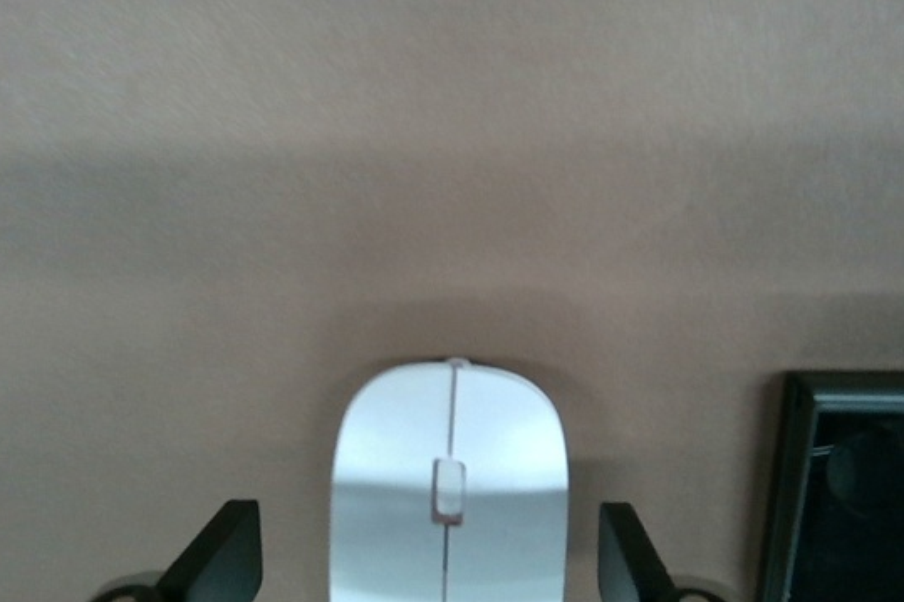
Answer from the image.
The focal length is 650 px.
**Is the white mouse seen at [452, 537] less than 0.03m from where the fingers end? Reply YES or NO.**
YES

